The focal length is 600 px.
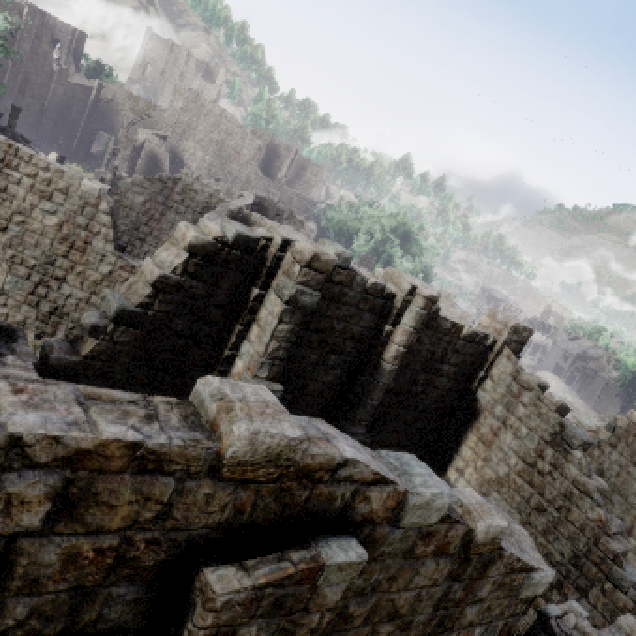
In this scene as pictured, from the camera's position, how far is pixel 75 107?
256 ft

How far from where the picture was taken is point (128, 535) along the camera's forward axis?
13.6 ft

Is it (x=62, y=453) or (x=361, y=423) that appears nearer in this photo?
(x=62, y=453)

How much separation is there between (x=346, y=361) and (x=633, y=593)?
10.3 metres

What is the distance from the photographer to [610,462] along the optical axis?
819 inches

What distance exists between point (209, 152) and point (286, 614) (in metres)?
80.6

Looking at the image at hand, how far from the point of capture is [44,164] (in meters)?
22.2

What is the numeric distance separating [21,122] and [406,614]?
78.1 meters

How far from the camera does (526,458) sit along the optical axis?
18.1m

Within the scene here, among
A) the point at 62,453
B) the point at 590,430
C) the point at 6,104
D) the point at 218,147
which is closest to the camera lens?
the point at 62,453

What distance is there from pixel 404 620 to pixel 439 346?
1290 centimetres

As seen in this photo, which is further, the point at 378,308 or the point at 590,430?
the point at 590,430

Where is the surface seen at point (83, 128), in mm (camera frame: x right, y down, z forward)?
(-26455, -21552, 79597)

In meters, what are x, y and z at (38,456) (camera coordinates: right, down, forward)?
(-1.52, 0.80, 3.60)

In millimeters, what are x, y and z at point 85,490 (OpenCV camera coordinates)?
(-1368, 1065, 3835)

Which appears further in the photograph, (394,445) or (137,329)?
(394,445)

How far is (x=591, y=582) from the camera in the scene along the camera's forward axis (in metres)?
15.4

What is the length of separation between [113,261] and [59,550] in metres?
19.8

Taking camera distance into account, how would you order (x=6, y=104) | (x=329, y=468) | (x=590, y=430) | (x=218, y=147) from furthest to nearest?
(x=218, y=147) > (x=6, y=104) > (x=590, y=430) > (x=329, y=468)

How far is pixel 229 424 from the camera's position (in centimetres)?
418

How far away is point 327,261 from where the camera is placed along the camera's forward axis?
46.6 feet

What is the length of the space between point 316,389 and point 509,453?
22.5ft

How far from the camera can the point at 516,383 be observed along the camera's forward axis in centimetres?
1917
